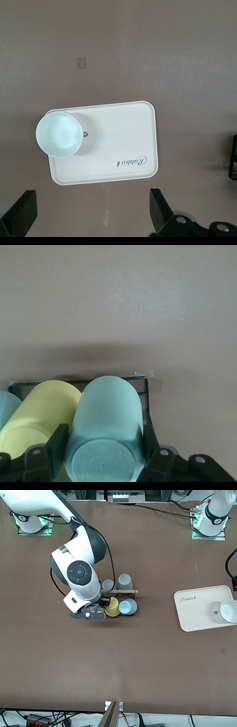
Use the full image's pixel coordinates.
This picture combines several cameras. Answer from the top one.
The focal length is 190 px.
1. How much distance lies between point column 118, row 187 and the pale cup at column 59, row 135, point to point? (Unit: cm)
around 23.0 cm
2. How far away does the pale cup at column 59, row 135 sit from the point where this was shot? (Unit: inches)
around 20.2 in
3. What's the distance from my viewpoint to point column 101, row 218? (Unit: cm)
around 56.9 cm
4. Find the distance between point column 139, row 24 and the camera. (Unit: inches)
around 19.8 in
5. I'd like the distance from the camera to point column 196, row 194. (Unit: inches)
around 22.6 in
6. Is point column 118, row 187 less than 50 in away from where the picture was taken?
yes
